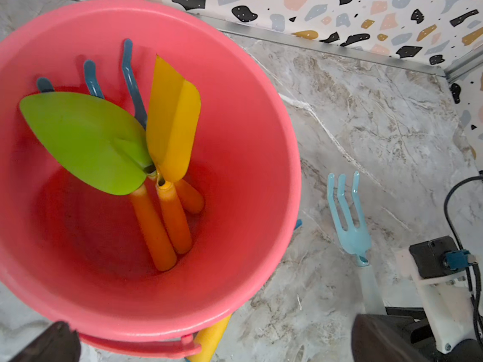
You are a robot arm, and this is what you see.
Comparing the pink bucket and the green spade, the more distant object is the pink bucket.
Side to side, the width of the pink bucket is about 20.1 cm.
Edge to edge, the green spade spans 6.0 cm.
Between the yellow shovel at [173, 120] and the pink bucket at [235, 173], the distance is 9.6 cm.
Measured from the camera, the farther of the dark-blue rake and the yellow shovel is the dark-blue rake.
